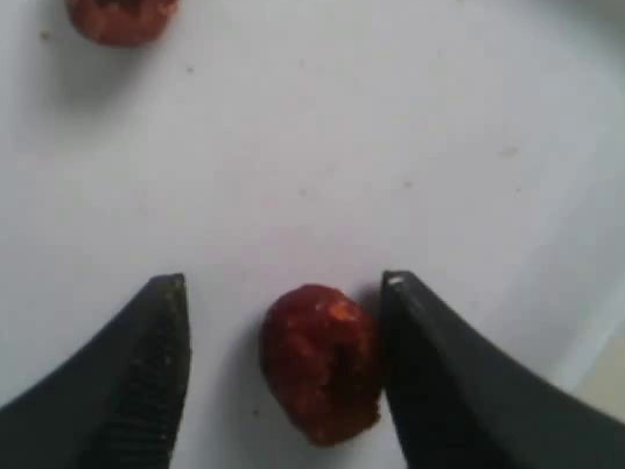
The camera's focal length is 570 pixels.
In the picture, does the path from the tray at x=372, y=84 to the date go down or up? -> down
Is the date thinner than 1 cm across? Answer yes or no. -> no
